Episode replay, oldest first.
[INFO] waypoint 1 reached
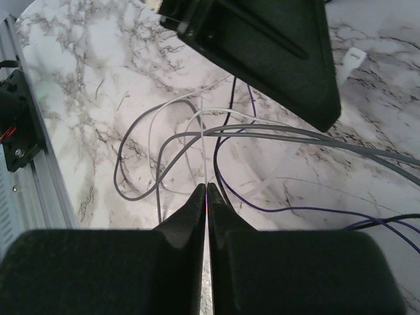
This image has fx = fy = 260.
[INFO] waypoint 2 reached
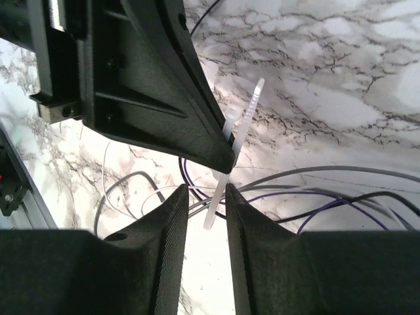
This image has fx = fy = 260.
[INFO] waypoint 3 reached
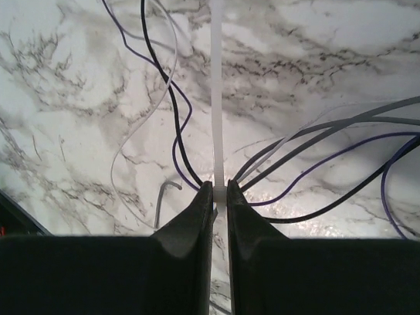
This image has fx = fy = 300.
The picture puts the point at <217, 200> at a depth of 116 mm.
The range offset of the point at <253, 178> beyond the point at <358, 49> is 52 mm.
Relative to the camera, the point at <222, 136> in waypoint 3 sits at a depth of 215 mm.
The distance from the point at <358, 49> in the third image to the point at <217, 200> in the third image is 114 mm.
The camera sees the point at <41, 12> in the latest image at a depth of 308 mm.
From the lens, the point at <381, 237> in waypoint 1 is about 172 mm away.
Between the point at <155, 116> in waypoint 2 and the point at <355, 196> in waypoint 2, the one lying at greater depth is the point at <355, 196> in waypoint 2.
